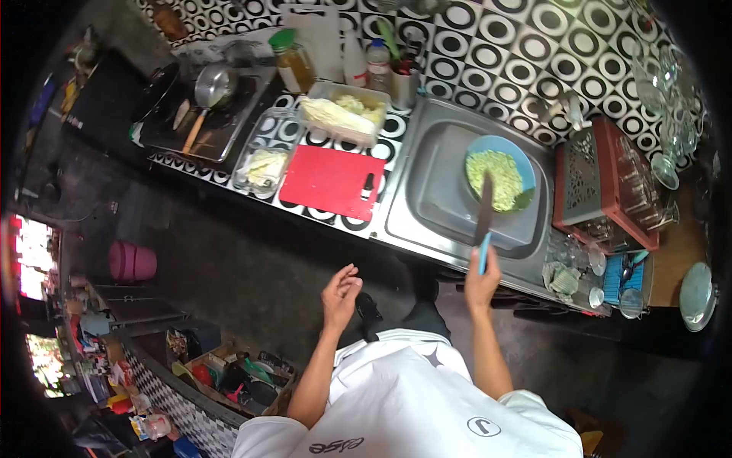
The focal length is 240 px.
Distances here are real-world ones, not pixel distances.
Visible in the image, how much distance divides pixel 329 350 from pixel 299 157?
540 millimetres

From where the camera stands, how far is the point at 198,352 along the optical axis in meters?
1.047

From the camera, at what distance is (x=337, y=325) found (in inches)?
16.84

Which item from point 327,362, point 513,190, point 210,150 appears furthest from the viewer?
point 210,150

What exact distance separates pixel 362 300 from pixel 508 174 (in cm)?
106.1

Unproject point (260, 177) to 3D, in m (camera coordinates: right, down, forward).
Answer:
(-0.324, -0.159, 0.651)

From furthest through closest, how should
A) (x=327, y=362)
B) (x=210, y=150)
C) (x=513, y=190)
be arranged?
(x=210, y=150) > (x=513, y=190) > (x=327, y=362)

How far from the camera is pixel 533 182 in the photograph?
0.491 m

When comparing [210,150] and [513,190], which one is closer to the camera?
[513,190]

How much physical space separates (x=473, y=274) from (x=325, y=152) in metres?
0.522

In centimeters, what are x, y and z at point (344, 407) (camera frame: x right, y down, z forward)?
(-3.7, 28.7, 30.0)

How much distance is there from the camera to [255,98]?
1.951 ft

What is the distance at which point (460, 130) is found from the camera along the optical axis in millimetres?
604

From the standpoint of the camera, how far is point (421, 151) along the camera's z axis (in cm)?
67.6

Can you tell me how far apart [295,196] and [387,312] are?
3.273ft

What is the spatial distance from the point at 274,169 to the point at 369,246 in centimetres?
74.2

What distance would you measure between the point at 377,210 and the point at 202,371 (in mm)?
1275

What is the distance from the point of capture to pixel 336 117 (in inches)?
21.88

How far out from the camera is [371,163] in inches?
25.42

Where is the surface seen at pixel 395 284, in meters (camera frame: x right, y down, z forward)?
(0.163, 0.313, 1.328)

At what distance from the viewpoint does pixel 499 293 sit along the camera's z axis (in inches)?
28.61
